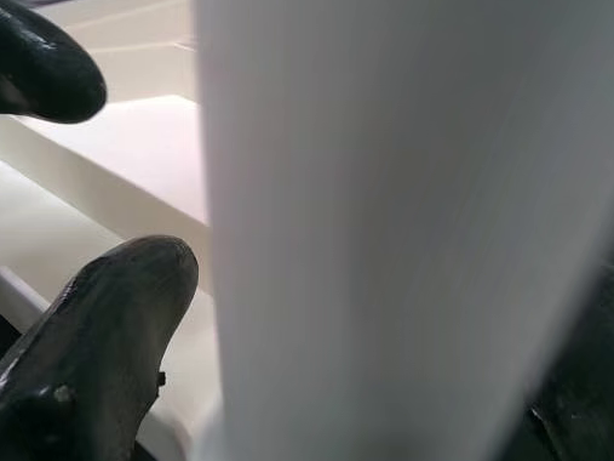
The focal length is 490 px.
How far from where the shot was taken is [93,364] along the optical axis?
0.207 ft

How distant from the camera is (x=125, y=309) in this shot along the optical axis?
0.07m

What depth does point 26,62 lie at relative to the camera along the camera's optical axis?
0.10m

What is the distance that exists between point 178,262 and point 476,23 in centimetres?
5.9

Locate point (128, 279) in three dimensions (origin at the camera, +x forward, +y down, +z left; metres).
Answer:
(0.072, 0.007, 0.026)

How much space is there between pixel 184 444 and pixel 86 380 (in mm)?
36

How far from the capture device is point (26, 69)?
3.88 inches

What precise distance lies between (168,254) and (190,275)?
0.043 ft

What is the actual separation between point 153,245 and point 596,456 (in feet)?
0.24

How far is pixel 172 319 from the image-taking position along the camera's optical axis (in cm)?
8.7

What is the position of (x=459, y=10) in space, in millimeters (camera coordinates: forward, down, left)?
(44, -20, -14)

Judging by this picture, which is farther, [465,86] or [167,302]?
[167,302]

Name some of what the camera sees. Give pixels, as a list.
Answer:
- leg [412,221]

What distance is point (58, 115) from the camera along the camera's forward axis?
0.339 ft

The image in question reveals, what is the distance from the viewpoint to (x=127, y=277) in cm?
7.2

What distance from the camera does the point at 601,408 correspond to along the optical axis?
6.8cm
